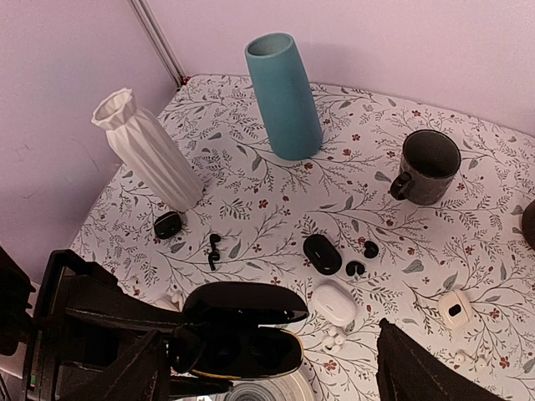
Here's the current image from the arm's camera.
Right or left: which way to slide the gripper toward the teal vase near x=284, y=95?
From what I can see, right.
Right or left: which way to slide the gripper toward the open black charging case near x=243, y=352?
From what I can see, left.
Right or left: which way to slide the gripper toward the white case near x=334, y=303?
From what I can see, right.
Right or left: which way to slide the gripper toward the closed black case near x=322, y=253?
From what I can see, right.
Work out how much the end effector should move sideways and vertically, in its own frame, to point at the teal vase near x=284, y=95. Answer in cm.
To center the teal vase near x=284, y=95 on the tool axis, the gripper moves 2.4 cm to the right and 5.5 cm up.
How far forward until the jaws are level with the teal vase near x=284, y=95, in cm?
Approximately 35.5 cm.
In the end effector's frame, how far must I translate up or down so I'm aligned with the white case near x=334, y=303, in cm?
The up/down offset of the white case near x=334, y=303 from the tool axis, in the end effector's frame, is 18.7 cm down.
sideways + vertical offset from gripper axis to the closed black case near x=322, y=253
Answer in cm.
Shift 7.6 cm to the right and 14.9 cm down.
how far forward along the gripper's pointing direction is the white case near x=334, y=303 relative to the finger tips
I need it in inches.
7.7 in in the pointing direction.
